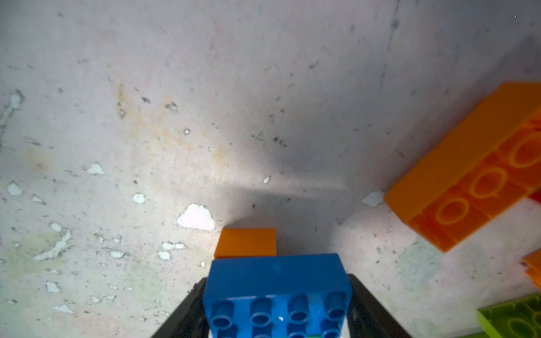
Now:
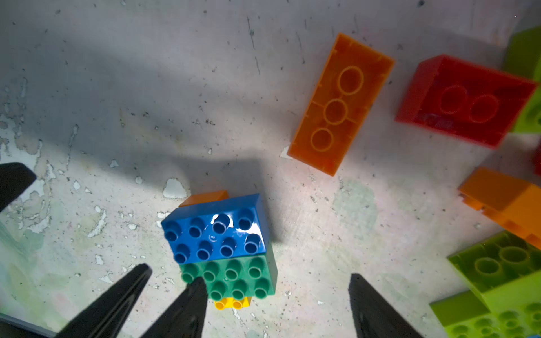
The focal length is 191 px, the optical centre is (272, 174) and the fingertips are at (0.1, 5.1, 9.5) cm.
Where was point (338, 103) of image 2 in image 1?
[497, 174]
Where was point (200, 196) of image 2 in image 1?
[241, 236]
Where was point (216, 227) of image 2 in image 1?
[296, 317]
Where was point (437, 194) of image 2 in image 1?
[502, 260]
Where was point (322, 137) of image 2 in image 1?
[454, 208]
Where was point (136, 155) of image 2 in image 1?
[140, 163]
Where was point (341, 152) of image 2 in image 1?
[467, 230]
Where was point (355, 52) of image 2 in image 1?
out of view
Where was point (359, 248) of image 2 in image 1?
[404, 297]
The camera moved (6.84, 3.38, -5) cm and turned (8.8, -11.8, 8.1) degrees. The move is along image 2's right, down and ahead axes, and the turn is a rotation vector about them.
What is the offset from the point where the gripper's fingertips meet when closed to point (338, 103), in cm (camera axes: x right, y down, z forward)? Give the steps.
Match in image 1: (497, 174)
Lens distortion: small
Corrected for the turn = (497, 174) rotated by (-8.8, 11.8, -8.1) degrees = (621, 162)
Shift in x = 621 − 338 = 283 px
Pixels from centre = 621 − 272 = 349 px
Depth = (focal length × move right − pixels from centre × move ahead) ÷ shift = (191 × 6.84 − 349 × (-5)) ÷ 283 = (1306.44 − (-1745)) ÷ 283 = 3051.44 ÷ 283 = 10.8 cm
Right of the camera ≈ 3.7 cm
Down from the camera ≈ -3.8 cm
Offset = (right, down, depth) − fingertips = (3.7, -3.8, 10.8) − (0.1, 5.1, 9.5) = (3.6, -8.9, 1.3) cm
If I closed now, would that point be between the fingertips? no
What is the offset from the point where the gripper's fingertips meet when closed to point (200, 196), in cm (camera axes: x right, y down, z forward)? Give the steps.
Match in image 1: (241, 236)
Lens distortion: small
Corrected for the turn = (241, 236) rotated by (-8.8, 11.8, -8.1) degrees = (292, 271)
Shift in x = 292 − 200 = 92 px
Pixels from centre = 292 − 272 = 20 px
Depth = (focal length × move right − pixels from centre × move ahead) ÷ shift = (191 × 6.84 − 20 × (-5)) ÷ 92 = (1306.44 − (-100)) ÷ 92 = 1406.44 ÷ 92 = 15.3 cm
Right of the camera ≈ -5.9 cm
Down from the camera ≈ 1.6 cm
Offset = (right, down, depth) − fingertips = (-5.9, 1.6, 15.3) − (0.1, 5.1, 9.5) = (-6.0, -3.5, 5.8) cm
If I closed now, would that point be between the fingertips? no
